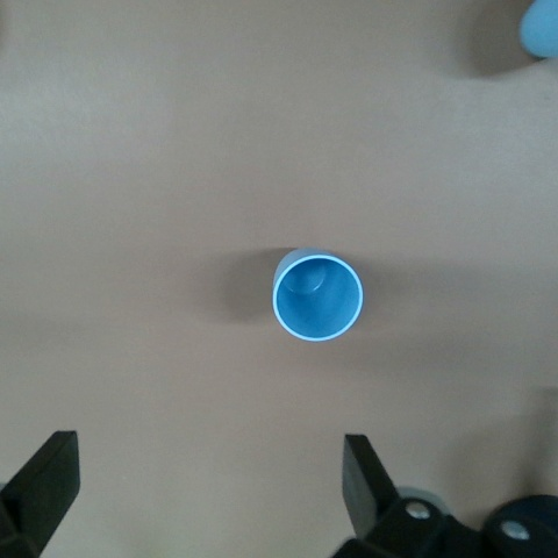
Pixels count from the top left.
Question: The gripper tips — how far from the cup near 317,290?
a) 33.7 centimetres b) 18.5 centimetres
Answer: a) 33.7 centimetres

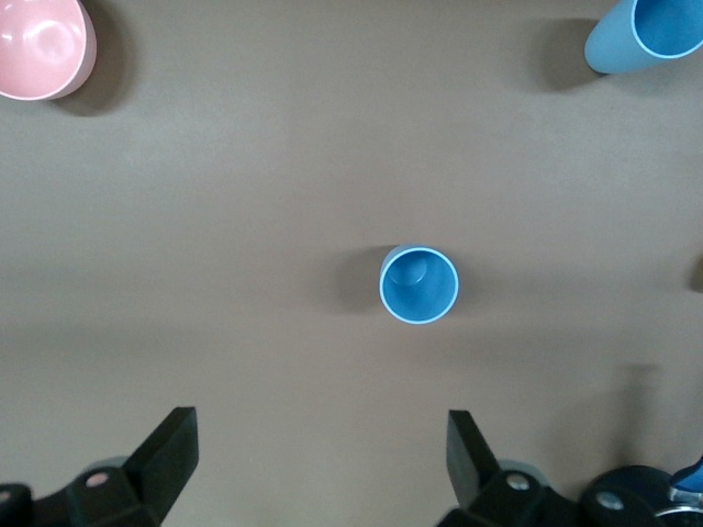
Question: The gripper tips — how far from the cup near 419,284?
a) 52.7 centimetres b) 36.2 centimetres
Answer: b) 36.2 centimetres

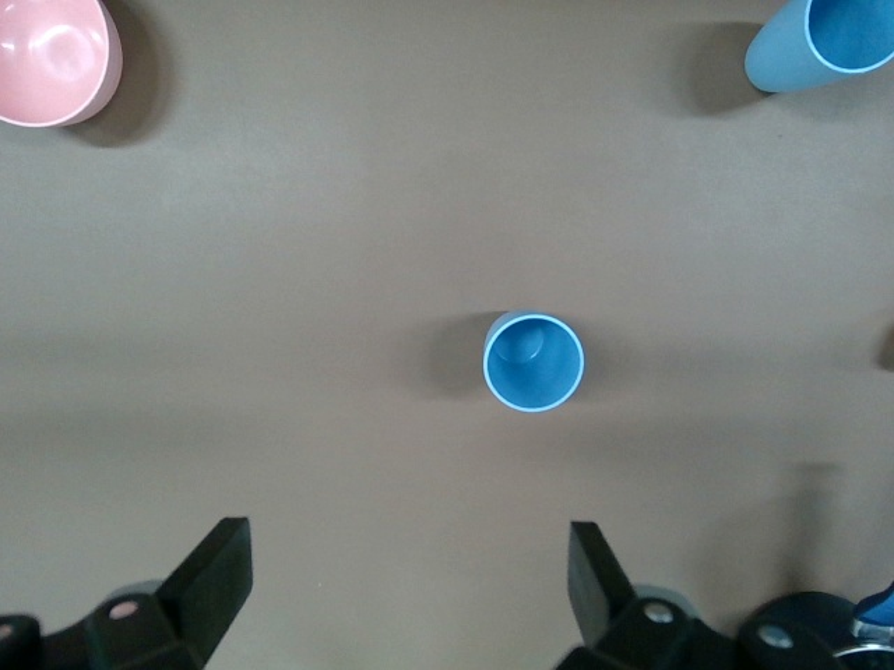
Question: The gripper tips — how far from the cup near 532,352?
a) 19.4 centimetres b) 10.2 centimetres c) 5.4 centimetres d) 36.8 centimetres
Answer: d) 36.8 centimetres

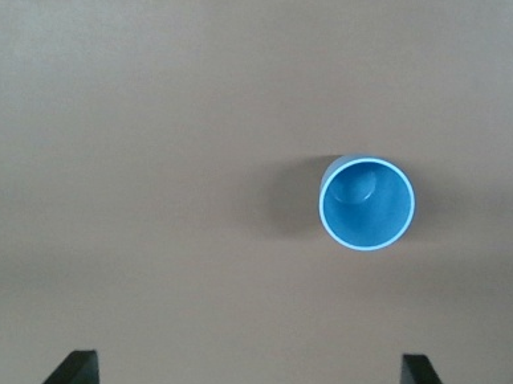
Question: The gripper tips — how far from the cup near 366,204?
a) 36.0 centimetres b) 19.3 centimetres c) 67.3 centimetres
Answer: a) 36.0 centimetres

